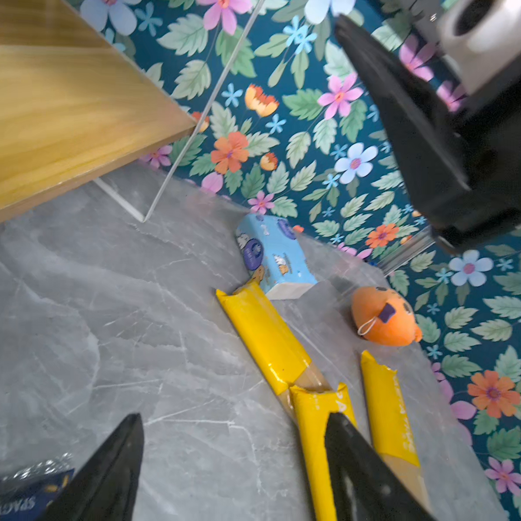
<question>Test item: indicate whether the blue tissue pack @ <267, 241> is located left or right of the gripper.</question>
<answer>right</answer>
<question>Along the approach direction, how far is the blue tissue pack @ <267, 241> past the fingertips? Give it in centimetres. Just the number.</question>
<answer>38.2</answer>
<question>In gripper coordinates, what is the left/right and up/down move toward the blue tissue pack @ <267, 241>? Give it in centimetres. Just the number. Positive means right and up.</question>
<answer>[5.5, -9.6]</answer>
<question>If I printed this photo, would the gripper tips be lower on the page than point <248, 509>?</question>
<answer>no</answer>
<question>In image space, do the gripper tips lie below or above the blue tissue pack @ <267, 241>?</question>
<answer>below</answer>
